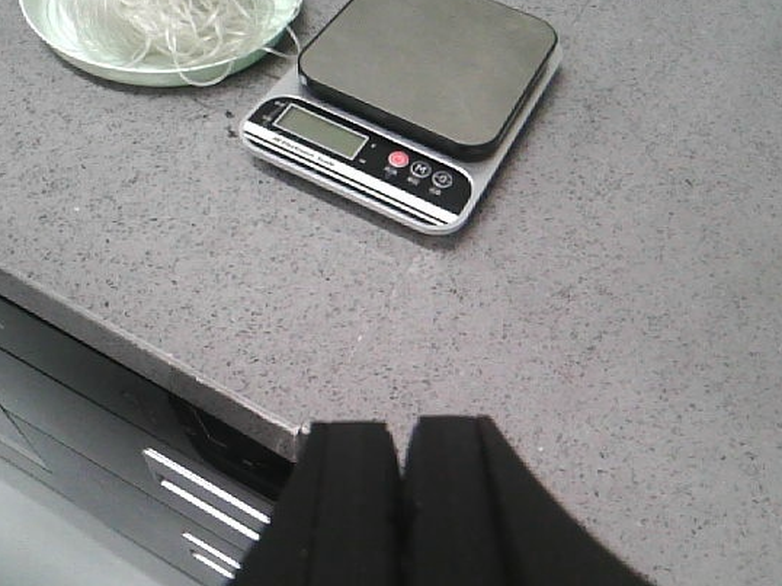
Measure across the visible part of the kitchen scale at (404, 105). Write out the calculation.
Actual span ≈ 14.3 cm
Edge pixels: (315, 37), (507, 151)
Span in the image = √((507 − 315)² + (151 − 37)²) = 223 px
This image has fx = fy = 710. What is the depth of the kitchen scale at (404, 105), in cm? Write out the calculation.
Depth = focal length × actual span / span in the image = 710 × 14.3 / 223 = 45.5 cm
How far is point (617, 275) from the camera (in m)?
0.425
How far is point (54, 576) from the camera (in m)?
1.074
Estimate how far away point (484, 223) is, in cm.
43.6
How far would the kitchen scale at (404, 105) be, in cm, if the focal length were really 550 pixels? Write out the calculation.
Depth = focal length × actual span / span in the image = 550 × 14.3 / 223 = 35.3 cm
